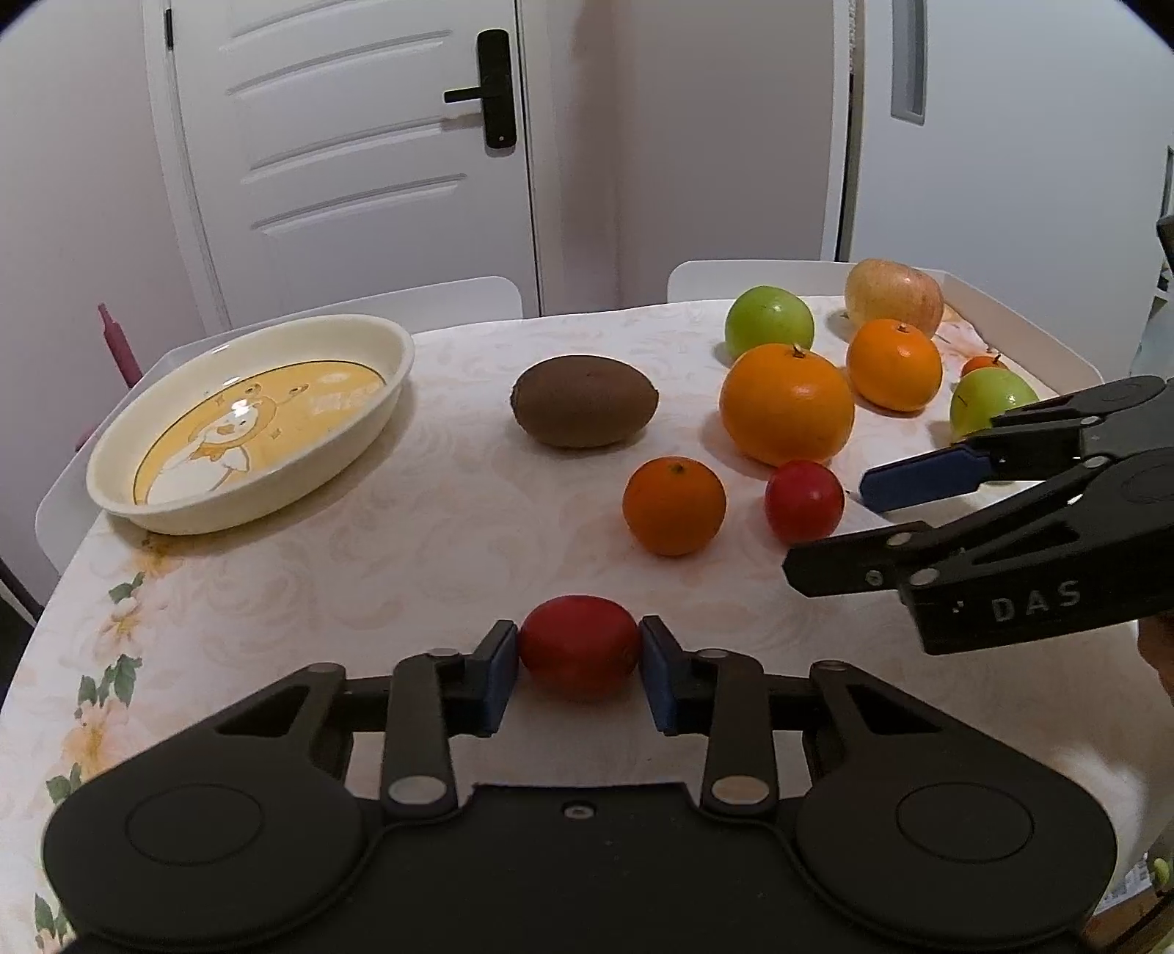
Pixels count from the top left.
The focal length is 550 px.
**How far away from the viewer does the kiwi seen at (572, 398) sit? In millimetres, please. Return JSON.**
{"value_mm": 228}

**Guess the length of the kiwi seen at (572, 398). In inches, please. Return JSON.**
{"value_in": 2.6}

